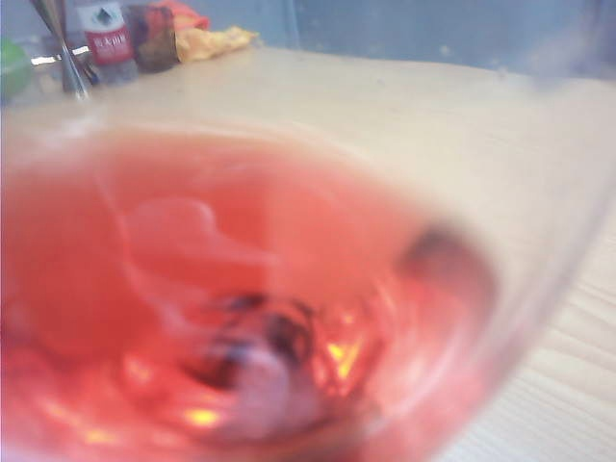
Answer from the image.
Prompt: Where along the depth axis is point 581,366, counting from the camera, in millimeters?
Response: 205mm

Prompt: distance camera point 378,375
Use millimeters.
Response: 208mm

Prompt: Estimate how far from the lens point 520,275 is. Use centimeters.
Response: 27.4cm

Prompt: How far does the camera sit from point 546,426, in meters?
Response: 0.180m

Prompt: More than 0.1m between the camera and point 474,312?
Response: Yes

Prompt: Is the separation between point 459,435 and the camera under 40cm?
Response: Yes

